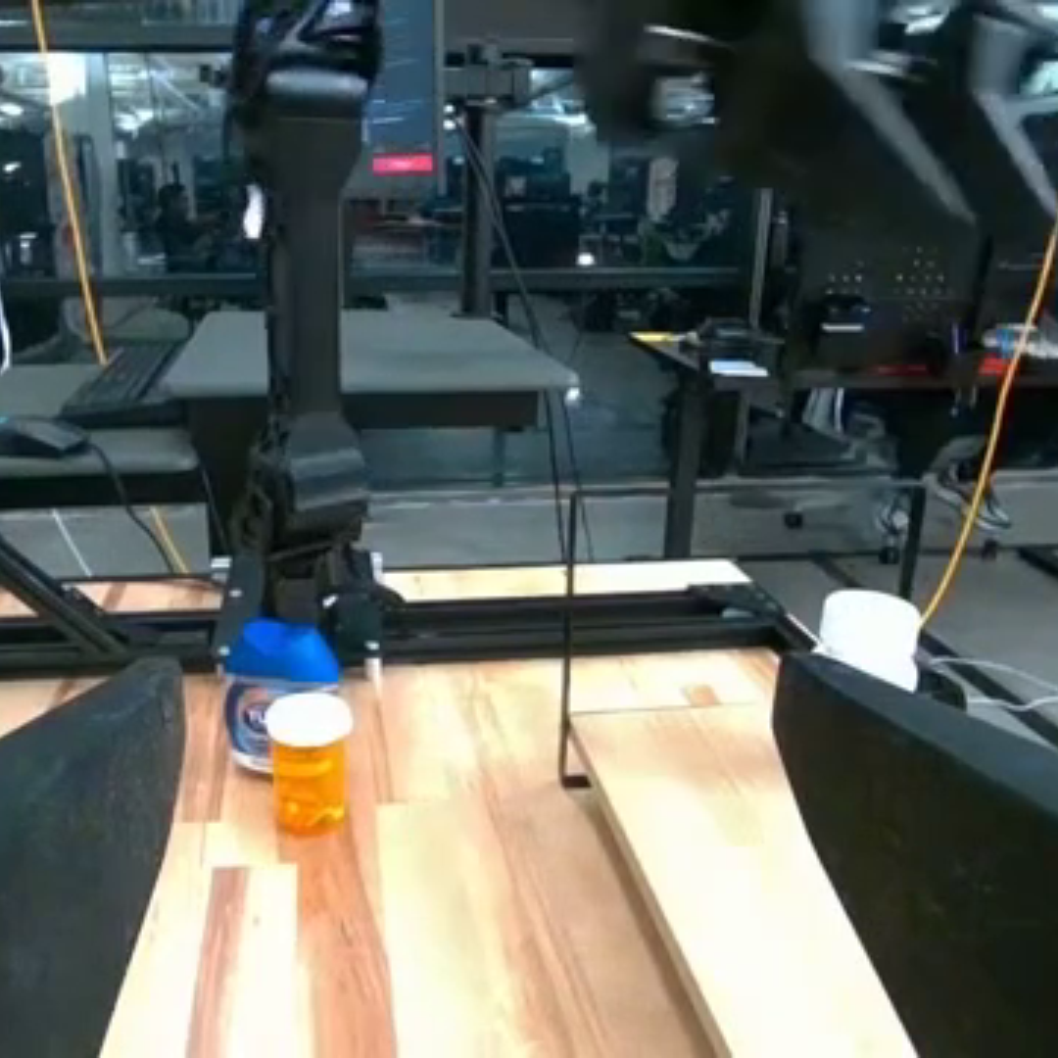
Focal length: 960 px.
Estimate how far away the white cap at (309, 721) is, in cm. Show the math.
Actual size ≈ 4.6 cm
Endpoints: (265, 721), (351, 721)
Size in the image = 351 − 265 = 86 px
Distance = focal length × actual size ÷ size in the image = 960 × 4.6 ÷ 86 = 51.3 cm
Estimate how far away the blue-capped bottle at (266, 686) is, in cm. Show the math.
Actual size ≈ 8.1 cm
Endpoints: (228, 733), (314, 629)
Size in the image = √((314 − 228)² + (733 − 629)²) = 135 px
Distance = focal length × actual size ÷ size in the image = 960 × 8.1 ÷ 135 = 57.6 cm
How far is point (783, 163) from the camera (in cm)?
30.6
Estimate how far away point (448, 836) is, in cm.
52.1
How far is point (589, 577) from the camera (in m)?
0.842
